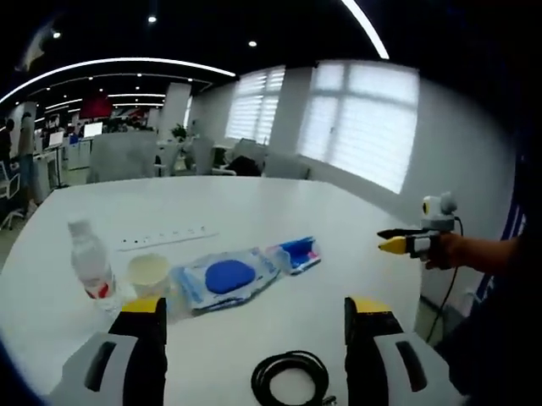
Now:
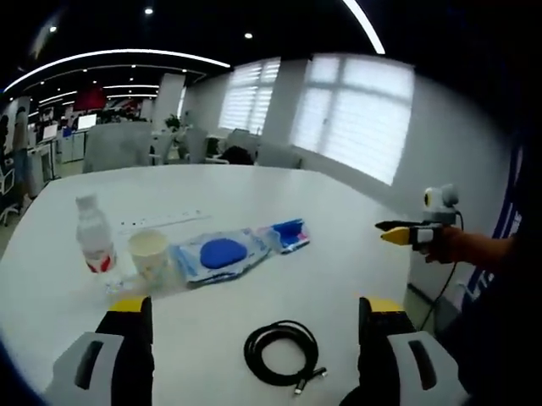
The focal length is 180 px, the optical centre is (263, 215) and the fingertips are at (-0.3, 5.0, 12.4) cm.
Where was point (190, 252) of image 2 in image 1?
[195, 275]
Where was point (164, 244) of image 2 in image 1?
[166, 268]
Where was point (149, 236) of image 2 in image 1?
[150, 260]
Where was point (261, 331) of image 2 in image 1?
[270, 361]
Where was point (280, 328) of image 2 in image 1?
[291, 357]
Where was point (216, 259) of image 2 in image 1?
[222, 283]
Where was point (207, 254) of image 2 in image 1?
[213, 277]
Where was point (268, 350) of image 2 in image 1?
[277, 380]
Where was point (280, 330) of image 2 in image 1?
[291, 359]
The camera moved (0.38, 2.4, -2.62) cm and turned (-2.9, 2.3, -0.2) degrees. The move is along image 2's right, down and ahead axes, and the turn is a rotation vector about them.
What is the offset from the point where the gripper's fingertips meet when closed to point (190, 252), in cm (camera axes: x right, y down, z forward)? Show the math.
In image 1: (195, 275)
Lens distortion: too large to triangulate
Depth ≈ 34.4 cm
Right of the camera ≈ -15.0 cm
Down from the camera ≈ 7.7 cm
Offset = (right, down, depth) − fingertips = (-15.0, 7.7, 34.4) − (-0.3, 5.0, 12.4) = (-14.7, 2.7, 22.0) cm
Between the fingers? no
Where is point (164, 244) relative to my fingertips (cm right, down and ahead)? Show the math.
In image 1: (166, 268)
Lens distortion: too large to triangulate
Depth ≈ 25.1 cm
Right of the camera ≈ -15.6 cm
Down from the camera ≈ 4.6 cm
Offset = (right, down, depth) − fingertips = (-15.6, 4.6, 25.1) − (-0.3, 5.0, 12.4) = (-15.3, -0.4, 12.7) cm
Between the fingers? no
